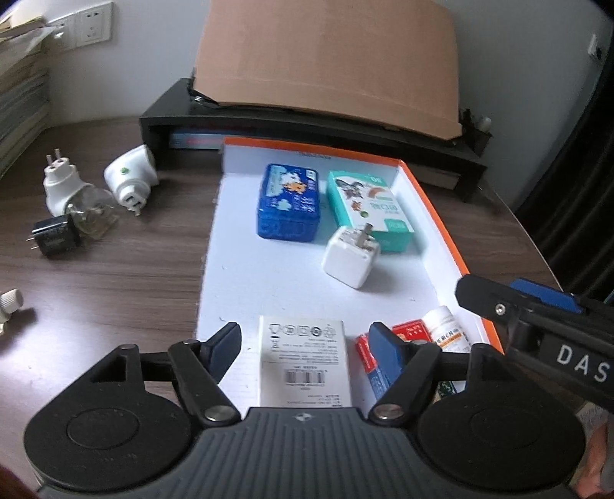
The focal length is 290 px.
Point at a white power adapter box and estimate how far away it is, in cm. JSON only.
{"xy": [303, 354], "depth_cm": 17.9}
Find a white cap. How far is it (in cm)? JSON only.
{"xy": [438, 316], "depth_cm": 21.6}
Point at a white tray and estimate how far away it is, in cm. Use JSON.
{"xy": [254, 276], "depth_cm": 24.5}
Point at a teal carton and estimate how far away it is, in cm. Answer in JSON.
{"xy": [359, 198], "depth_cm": 29.2}
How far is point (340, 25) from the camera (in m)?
0.29
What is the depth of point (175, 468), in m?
0.04
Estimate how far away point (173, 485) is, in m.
0.04
